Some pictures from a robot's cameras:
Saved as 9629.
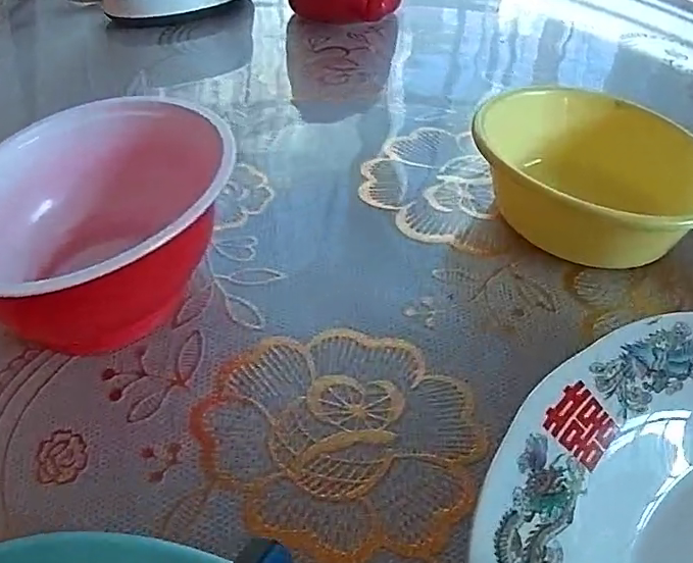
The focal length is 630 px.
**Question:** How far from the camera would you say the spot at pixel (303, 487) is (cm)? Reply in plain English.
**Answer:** The estimated depth of the spot at pixel (303, 487) from the camera is 17.8cm.

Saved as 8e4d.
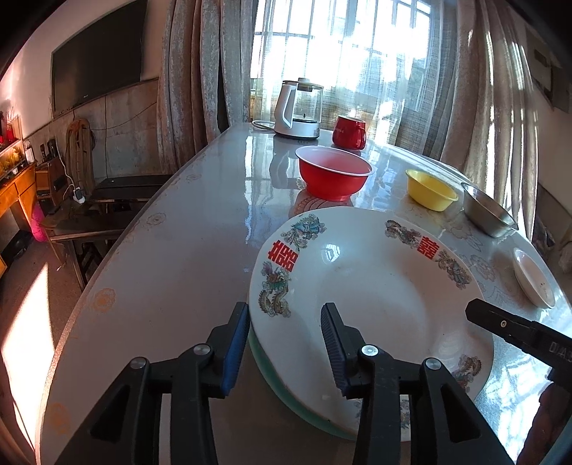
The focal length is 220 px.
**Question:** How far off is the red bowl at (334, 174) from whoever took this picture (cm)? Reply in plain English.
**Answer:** The camera sees the red bowl at (334, 174) at a depth of 24.9cm.

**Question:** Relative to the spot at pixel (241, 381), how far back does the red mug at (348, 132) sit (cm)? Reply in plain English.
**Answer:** Taking the spot at pixel (241, 381) as the reference, the red mug at (348, 132) is farther away by 38.1cm.

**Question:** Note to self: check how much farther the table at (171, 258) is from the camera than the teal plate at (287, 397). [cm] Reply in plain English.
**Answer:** Along the optical axis, the table at (171, 258) is offset behind the teal plate at (287, 397) by 10.4cm.

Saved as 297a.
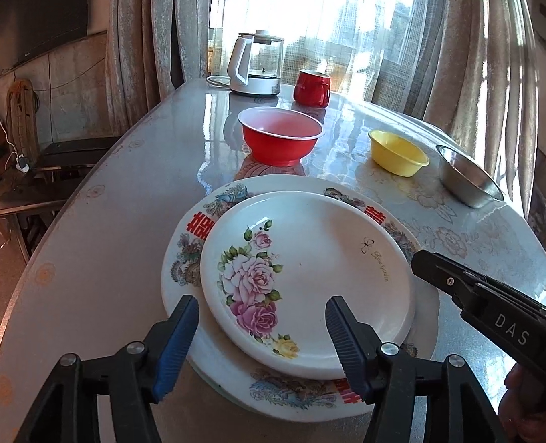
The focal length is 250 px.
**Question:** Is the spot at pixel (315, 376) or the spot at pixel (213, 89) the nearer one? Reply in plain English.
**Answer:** In the depth comparison of the spot at pixel (315, 376) and the spot at pixel (213, 89), the closer one is the spot at pixel (315, 376).

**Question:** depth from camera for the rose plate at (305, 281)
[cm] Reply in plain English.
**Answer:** The distance between the lens and the rose plate at (305, 281) is 17.5cm.

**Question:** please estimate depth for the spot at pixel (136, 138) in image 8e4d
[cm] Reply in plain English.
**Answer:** The range from the camera to the spot at pixel (136, 138) in image 8e4d is 97.2cm.

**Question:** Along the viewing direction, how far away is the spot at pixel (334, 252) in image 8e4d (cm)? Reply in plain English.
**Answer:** From the lens, the spot at pixel (334, 252) in image 8e4d is about 18.2cm away.

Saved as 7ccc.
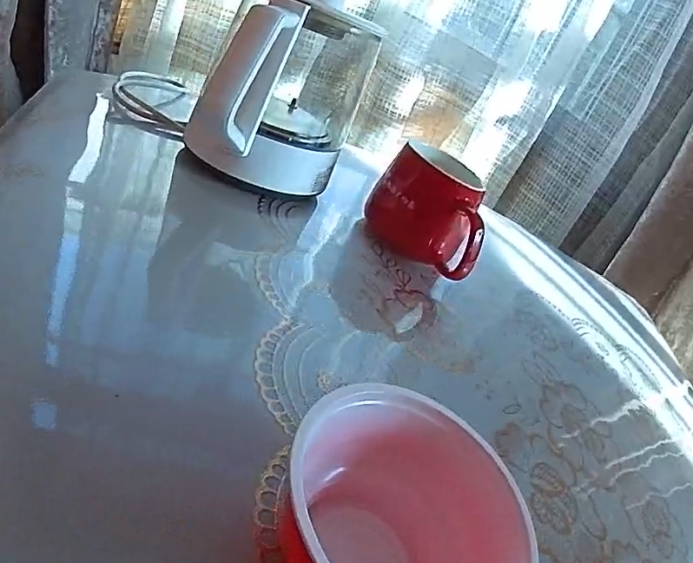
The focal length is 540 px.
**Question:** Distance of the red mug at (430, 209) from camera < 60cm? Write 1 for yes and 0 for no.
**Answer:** 1

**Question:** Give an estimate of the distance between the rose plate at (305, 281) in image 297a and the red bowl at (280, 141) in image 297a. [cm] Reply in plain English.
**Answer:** The vector from the rose plate at (305, 281) in image 297a to the red bowl at (280, 141) in image 297a has a length of 16.7cm.

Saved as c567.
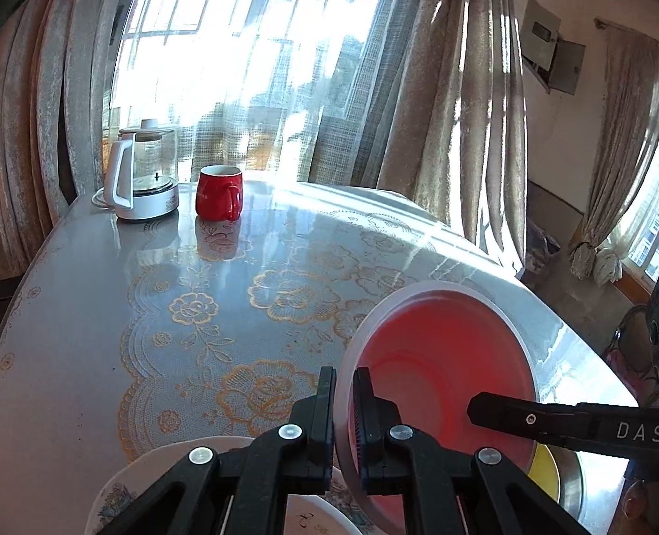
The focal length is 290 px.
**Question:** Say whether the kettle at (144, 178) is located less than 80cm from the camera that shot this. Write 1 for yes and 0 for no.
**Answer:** 1

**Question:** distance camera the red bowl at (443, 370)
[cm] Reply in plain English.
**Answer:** From the viewpoint of this photo, the red bowl at (443, 370) is 14.5cm away.

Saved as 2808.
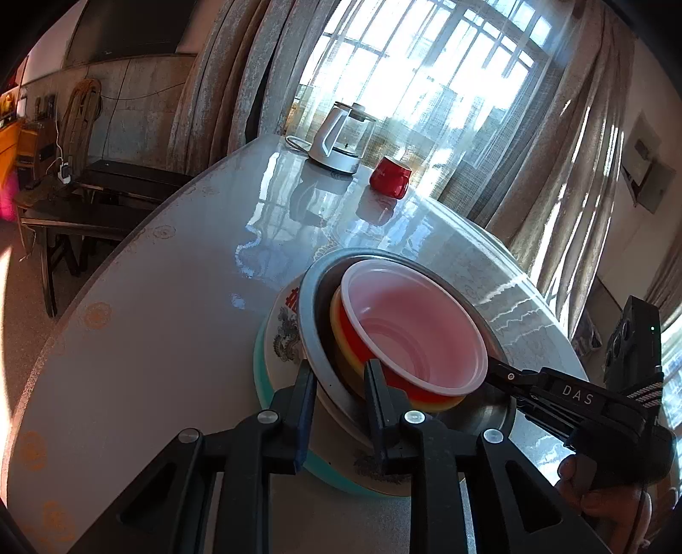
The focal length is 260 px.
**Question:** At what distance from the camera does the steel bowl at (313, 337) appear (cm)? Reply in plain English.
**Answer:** The distance between the lens and the steel bowl at (313, 337) is 12.3cm.

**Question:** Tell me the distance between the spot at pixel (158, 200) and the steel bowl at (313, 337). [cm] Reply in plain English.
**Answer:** The vector from the spot at pixel (158, 200) to the steel bowl at (313, 337) has a length of 101.2cm.

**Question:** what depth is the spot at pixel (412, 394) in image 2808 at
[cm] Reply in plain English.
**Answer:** The distance from the camera to the spot at pixel (412, 394) in image 2808 is 12.5cm.

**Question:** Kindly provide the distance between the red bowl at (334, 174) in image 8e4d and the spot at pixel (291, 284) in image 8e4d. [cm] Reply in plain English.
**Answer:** A straight line from the red bowl at (334, 174) in image 8e4d to the spot at pixel (291, 284) in image 8e4d would be 16.5cm long.

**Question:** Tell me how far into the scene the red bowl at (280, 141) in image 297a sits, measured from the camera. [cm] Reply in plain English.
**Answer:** The estimated depth of the red bowl at (280, 141) in image 297a from the camera is 27.2cm.

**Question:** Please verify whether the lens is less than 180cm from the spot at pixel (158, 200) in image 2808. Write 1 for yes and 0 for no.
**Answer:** 1

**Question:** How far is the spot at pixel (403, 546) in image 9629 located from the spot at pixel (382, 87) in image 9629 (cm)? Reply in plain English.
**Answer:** The spot at pixel (403, 546) in image 9629 and the spot at pixel (382, 87) in image 9629 sit about 28.6cm from each other.

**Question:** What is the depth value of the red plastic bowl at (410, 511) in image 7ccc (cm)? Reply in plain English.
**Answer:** The red plastic bowl at (410, 511) in image 7ccc sits 22.7cm from the camera.

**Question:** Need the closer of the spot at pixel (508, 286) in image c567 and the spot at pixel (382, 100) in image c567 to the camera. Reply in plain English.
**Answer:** Comparing how far the spot at pixel (508, 286) in image c567 and the spot at pixel (382, 100) in image c567 are from the camera, the nearer is the spot at pixel (508, 286) in image c567.

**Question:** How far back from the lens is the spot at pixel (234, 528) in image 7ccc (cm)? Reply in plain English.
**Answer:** Measured from the camera, the spot at pixel (234, 528) in image 7ccc is 19.3cm away.

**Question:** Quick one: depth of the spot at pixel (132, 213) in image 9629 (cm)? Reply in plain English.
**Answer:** The spot at pixel (132, 213) in image 9629 sits 25.5cm from the camera.

